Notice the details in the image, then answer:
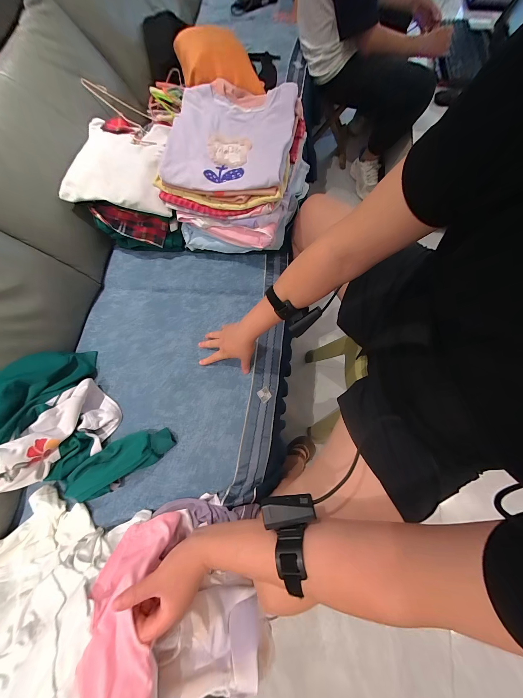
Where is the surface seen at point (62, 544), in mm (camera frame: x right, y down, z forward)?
(-416, 409, 517)

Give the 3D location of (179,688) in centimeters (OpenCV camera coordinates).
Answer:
(-11.9, 49.3, 36.0)

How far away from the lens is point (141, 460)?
53.6 cm

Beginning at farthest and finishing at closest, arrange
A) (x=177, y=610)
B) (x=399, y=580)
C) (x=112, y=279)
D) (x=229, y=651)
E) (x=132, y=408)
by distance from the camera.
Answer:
(x=112, y=279) > (x=132, y=408) > (x=229, y=651) > (x=177, y=610) > (x=399, y=580)

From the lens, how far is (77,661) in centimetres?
31.4

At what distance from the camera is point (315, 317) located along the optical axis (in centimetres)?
46.3

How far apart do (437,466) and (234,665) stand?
44.7cm

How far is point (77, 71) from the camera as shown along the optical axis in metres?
0.65

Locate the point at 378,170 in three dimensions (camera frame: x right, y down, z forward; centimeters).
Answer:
(56.9, -86.6, 120.4)

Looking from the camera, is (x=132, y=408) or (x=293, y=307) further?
(x=132, y=408)

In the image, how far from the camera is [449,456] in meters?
0.39

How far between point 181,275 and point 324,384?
27.97 inches

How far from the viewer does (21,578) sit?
1.545 ft

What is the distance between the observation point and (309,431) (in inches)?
38.57

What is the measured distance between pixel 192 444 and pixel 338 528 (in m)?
0.36

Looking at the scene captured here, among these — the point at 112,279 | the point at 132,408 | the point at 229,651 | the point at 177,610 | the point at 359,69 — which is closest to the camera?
the point at 177,610

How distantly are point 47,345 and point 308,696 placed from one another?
136.9cm

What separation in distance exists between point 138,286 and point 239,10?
126.2 cm

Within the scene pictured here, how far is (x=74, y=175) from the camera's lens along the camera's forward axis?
58.8 centimetres

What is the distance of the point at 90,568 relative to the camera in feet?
1.42

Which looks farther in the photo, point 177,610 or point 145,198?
point 145,198

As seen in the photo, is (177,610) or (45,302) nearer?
(177,610)

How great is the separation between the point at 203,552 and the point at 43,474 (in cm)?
41.2
